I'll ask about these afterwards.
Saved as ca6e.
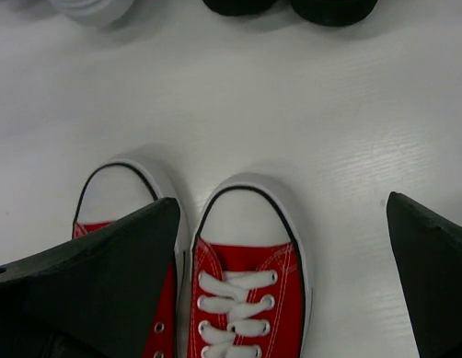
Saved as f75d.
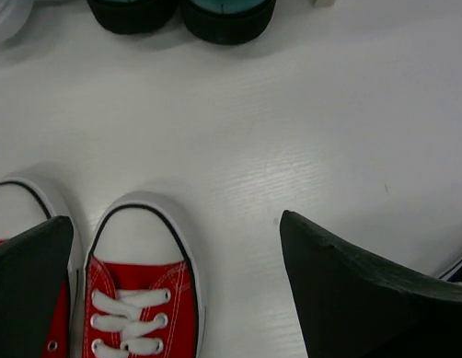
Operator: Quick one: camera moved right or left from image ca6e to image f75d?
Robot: right
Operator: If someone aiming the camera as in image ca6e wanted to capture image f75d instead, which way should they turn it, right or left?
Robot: right
